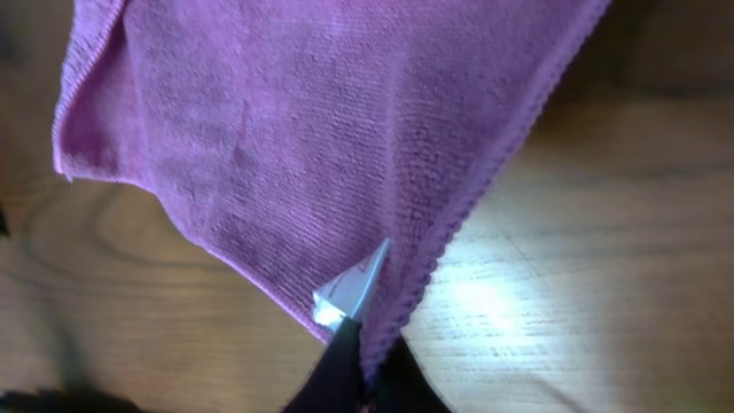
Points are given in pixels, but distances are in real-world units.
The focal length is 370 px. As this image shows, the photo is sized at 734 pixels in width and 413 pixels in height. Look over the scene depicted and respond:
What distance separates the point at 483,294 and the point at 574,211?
1.95 inches

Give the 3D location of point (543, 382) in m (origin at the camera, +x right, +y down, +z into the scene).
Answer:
(0.076, 0.076, 0.157)

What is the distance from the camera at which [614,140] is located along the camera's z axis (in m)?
0.123

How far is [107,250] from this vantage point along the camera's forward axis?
27.4cm

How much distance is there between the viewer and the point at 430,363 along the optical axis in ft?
0.586

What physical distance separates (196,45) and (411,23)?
107mm

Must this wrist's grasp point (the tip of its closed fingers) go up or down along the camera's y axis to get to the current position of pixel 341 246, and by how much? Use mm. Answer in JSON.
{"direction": "up", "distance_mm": 19}

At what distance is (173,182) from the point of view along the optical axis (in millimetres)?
193

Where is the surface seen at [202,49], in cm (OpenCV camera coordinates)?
(-7.7, -7.4, 17.6)

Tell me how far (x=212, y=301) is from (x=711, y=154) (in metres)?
0.249

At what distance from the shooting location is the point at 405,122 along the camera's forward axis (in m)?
0.126

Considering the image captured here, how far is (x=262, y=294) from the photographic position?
0.215 metres

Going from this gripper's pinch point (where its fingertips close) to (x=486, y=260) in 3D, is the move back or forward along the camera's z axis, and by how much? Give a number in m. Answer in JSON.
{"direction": "forward", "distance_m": 0.058}

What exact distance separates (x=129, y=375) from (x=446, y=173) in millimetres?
336

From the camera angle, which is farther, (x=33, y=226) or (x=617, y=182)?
(x=33, y=226)

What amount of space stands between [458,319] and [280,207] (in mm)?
93

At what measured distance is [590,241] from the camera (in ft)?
0.441

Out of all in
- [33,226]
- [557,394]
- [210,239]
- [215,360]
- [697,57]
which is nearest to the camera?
[697,57]

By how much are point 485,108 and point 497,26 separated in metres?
0.028

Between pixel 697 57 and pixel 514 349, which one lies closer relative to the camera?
pixel 697 57

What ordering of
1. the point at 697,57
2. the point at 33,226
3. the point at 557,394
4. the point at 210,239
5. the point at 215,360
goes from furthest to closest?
the point at 33,226
the point at 215,360
the point at 210,239
the point at 557,394
the point at 697,57

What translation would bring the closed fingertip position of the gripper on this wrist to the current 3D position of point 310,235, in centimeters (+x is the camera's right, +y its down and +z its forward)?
(-2.1, -2.2, 5.5)

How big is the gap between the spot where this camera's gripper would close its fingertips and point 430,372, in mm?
102

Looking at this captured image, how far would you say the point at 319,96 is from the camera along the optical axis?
0.492 feet

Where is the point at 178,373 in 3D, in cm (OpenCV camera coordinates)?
(-13.9, 12.7, 27.7)

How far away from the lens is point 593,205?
13.1 cm

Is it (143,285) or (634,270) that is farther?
(143,285)
